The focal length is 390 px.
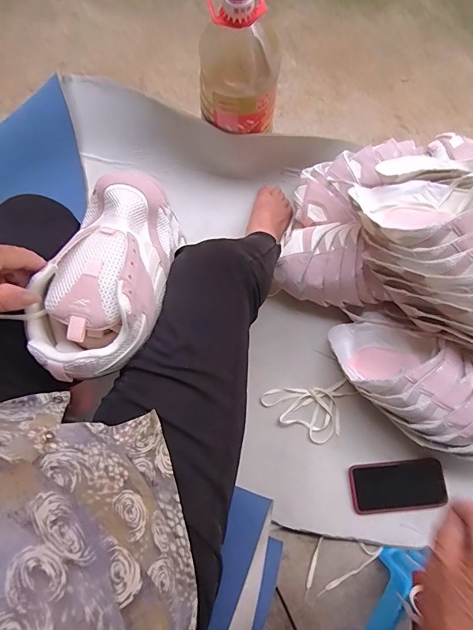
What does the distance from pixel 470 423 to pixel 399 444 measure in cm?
15.5

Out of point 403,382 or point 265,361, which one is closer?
point 403,382

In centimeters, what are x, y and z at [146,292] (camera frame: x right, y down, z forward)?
(-9.1, -2.3, 39.7)

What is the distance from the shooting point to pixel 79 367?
363 mm

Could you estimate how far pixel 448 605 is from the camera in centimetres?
27.4

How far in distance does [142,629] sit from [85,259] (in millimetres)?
306

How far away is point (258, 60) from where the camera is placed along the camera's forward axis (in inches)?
24.97

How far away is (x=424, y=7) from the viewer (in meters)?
1.077

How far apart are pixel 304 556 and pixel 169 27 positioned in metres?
1.240

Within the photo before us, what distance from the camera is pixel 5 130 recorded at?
82.8 centimetres

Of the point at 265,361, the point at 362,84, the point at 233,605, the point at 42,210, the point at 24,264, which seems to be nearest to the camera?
the point at 24,264

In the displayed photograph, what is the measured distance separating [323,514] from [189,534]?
1.448ft

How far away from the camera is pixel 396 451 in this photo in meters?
0.716

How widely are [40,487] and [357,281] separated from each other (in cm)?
58.3

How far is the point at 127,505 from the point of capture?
0.956 ft

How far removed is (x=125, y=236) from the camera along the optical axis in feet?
1.326

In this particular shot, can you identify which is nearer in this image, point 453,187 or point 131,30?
point 453,187

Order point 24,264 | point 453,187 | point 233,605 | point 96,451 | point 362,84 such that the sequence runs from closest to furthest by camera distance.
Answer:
point 96,451 < point 24,264 < point 233,605 < point 453,187 < point 362,84

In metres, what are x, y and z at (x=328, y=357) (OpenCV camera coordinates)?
(0.178, 0.082, 0.757)

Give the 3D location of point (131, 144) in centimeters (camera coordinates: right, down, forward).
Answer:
(-23.1, -37.5, 85.6)

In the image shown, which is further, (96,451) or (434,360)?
(434,360)

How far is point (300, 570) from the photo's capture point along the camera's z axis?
675 millimetres

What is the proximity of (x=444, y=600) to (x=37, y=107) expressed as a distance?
104.7 centimetres
